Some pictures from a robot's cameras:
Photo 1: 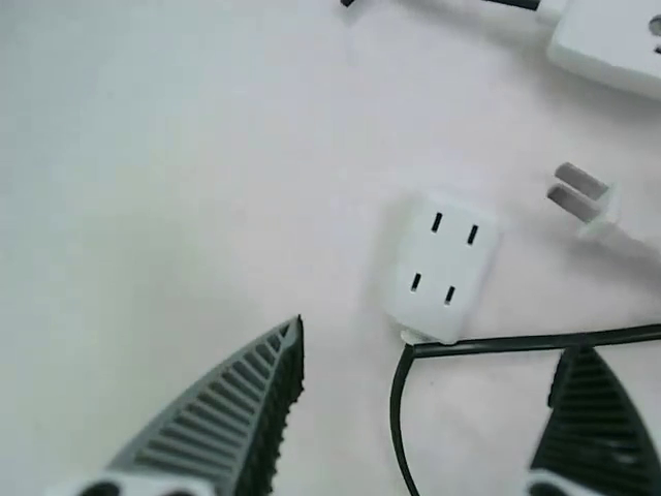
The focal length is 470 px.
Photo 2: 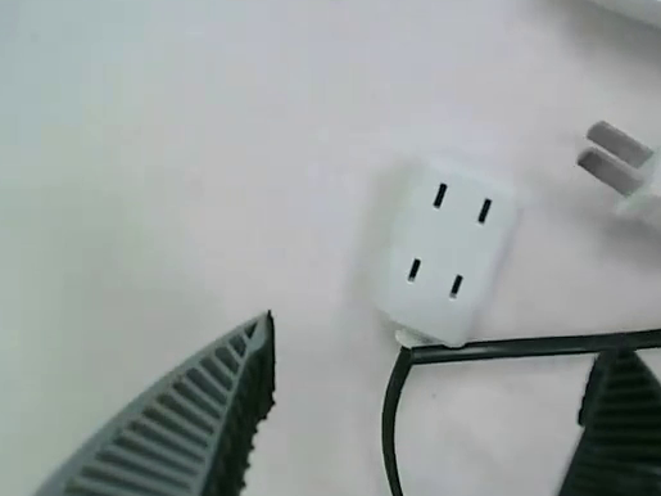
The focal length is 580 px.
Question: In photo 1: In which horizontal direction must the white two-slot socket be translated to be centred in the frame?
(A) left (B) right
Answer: A

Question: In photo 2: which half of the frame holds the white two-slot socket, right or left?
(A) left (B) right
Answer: B

